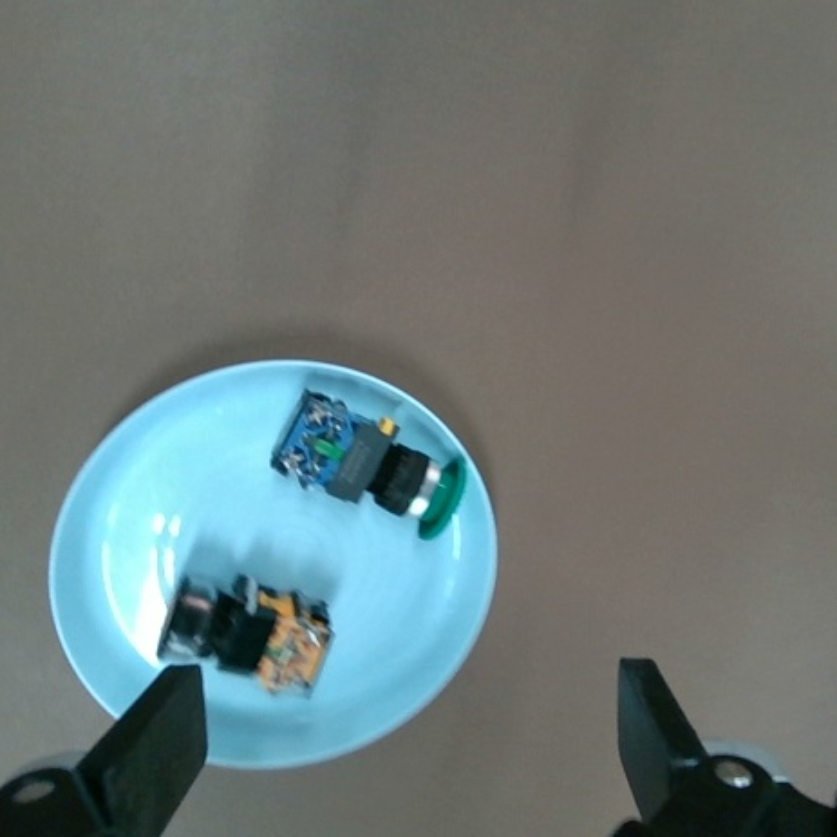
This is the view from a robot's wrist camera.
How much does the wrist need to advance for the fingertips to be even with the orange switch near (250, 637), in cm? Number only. 12.3
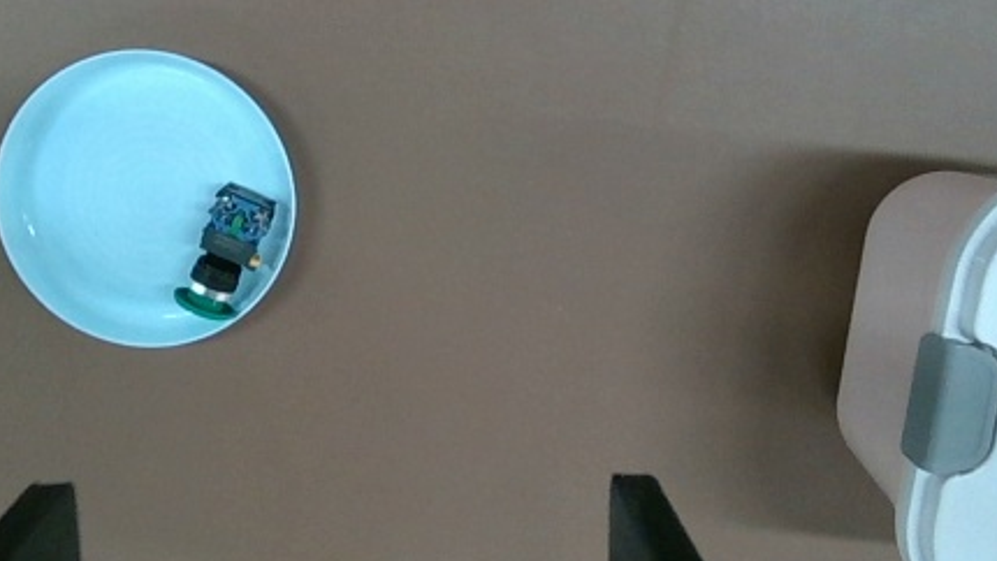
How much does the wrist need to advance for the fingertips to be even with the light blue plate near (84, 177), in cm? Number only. 39.8
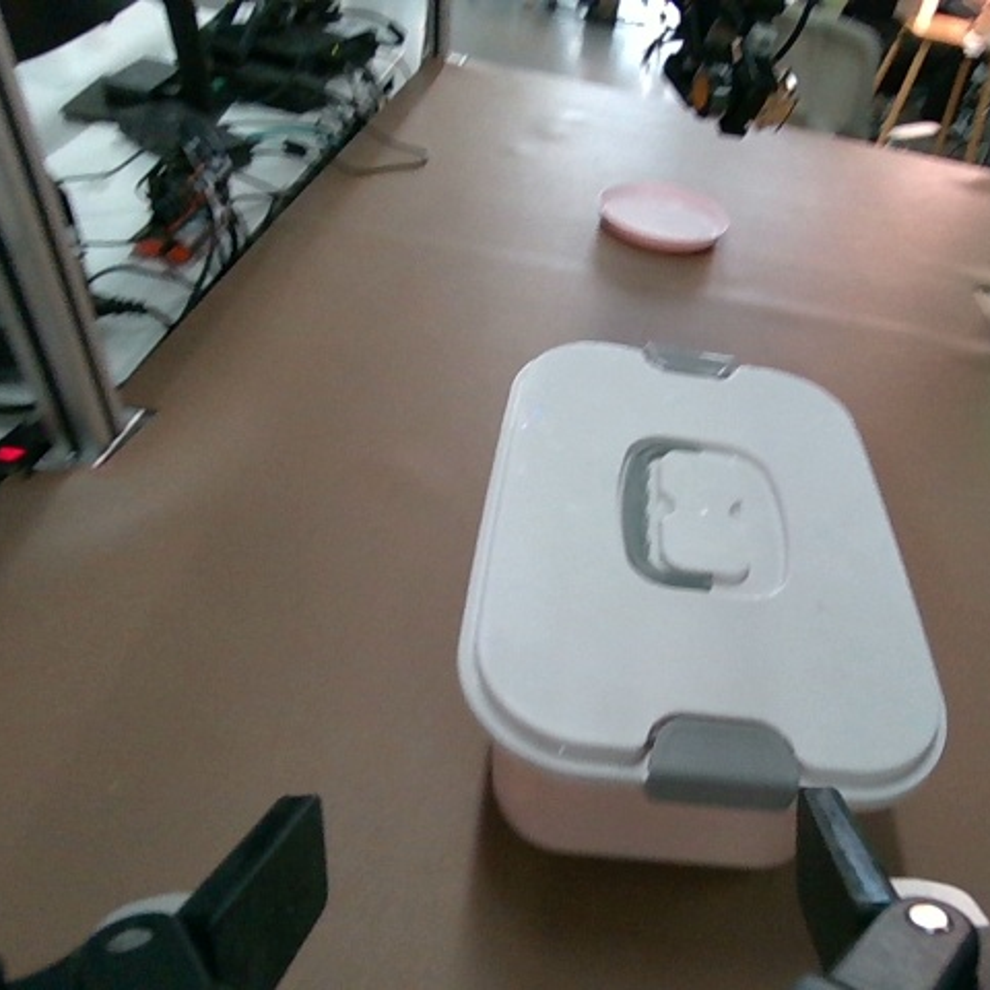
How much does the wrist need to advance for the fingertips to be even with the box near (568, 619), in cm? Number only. 21.6
